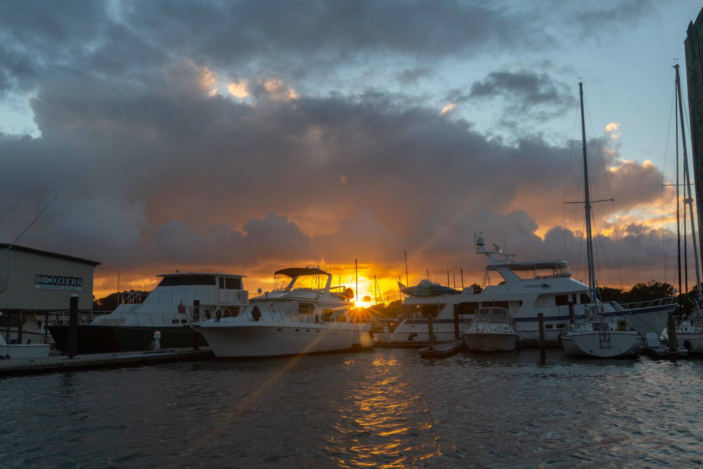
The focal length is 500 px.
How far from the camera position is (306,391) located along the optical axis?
16.8 m

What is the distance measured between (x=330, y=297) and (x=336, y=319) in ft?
4.75

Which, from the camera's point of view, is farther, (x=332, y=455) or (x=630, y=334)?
(x=630, y=334)

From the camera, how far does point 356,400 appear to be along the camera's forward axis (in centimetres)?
1537

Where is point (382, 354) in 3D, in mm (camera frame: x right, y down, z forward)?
(1937, 7540, 31688)

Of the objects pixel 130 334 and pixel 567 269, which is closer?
pixel 130 334

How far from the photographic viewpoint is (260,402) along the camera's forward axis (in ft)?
49.5

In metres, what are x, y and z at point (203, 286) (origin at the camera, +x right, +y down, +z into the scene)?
(-9.53, 3.37, 32.41)

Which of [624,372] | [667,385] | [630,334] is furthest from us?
[630,334]

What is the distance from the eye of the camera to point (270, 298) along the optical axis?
29109 millimetres

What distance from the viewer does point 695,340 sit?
24.9m

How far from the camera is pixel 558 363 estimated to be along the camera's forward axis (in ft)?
79.6

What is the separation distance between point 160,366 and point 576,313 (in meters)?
25.0

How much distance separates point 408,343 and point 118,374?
20.2 meters

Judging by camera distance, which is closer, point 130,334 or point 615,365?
point 615,365

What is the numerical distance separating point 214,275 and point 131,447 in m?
23.0

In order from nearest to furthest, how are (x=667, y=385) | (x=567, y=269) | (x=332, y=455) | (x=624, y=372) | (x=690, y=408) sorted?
1. (x=332, y=455)
2. (x=690, y=408)
3. (x=667, y=385)
4. (x=624, y=372)
5. (x=567, y=269)

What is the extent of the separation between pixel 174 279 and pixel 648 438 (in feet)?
92.8

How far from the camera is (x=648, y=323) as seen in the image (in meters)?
31.9

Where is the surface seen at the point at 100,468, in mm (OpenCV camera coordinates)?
(-4542, 4231, 9086)

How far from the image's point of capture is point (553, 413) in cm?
1316

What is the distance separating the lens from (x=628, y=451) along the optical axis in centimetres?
981

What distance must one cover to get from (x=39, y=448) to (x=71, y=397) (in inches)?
242
